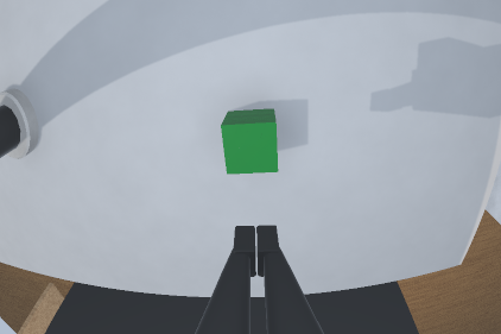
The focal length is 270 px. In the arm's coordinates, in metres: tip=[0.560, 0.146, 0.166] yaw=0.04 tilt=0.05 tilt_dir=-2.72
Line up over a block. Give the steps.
Block: at (249, 142)
Where the gripper would land: (259, 149)
Gap right in the picture ≈ -0.008 m
Gap up in the picture ≈ 0.007 m
Picture right, in the arm's axes = (cos(yaw), sin(yaw)) = (cos(0.04), sin(0.04)) = (0.999, 0.040)
Picture up, in the arm's axes = (-sin(yaw), cos(yaw)) = (-0.040, 0.999)
Move = gap right * picture right + gap up * picture up = -0.008 * (0.999, 0.040) + 0.007 * (-0.040, 0.999) = (-0.008, 0.007) m
New position = tip + move = (0.560, 0.146) + (-0.008, 0.007) = (0.552, 0.153) m
Distance to move = sqrt((-0.008)^2 + 0.007^2) = 0.011 m
Lined up already (within 0.02 m)? 0.011 < 0.02, so yes
